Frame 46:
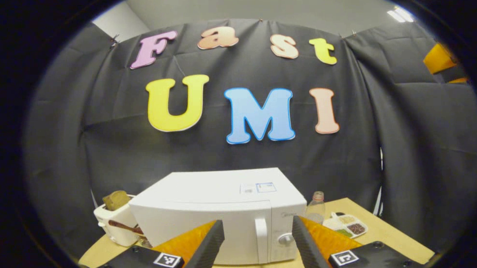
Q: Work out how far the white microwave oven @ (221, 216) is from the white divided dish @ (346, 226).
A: Estimated: 0.54 metres.
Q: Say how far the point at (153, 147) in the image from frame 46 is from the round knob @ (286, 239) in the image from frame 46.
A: That's roughly 0.79 metres.
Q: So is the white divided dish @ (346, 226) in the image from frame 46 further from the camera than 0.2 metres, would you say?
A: yep
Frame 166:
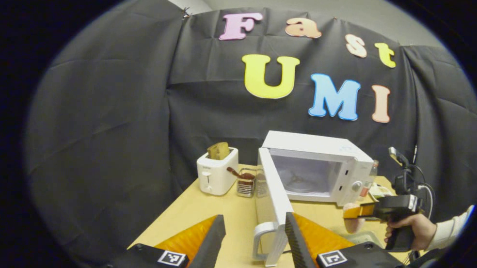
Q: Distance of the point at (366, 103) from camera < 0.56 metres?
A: nope
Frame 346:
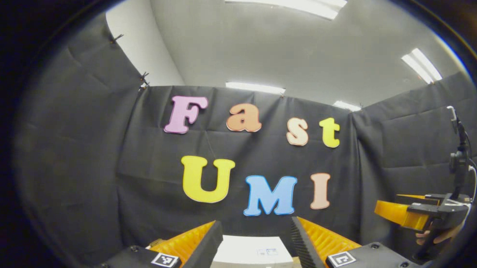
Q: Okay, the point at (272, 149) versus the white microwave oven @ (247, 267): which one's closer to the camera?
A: The nearer one is the white microwave oven @ (247, 267).
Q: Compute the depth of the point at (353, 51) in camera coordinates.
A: It's roughly 1.64 metres from the lens.
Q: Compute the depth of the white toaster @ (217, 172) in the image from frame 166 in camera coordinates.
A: Around 0.63 metres.
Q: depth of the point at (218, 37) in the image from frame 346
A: Roughly 2.17 metres from the viewpoint.
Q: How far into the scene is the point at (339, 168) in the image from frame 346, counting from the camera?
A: Depth: 1.15 metres.
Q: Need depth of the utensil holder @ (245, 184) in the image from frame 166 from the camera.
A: Roughly 0.66 metres.
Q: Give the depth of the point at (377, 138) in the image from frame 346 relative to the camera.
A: Approximately 0.96 metres.
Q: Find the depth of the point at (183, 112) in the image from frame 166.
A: It's about 1.03 metres away.
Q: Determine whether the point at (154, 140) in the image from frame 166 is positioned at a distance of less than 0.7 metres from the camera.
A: nope
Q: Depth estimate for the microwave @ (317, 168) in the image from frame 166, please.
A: The microwave @ (317, 168) in the image from frame 166 sits about 0.76 metres away.
